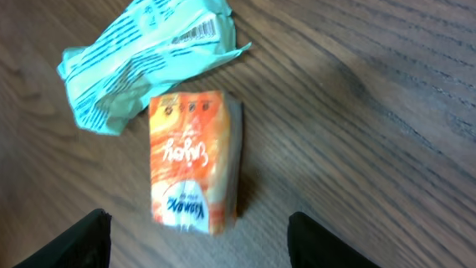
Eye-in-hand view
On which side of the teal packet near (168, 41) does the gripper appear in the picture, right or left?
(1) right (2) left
(1)
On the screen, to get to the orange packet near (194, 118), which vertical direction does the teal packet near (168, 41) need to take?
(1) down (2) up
(1)
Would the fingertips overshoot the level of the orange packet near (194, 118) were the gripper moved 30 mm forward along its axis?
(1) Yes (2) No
(2)
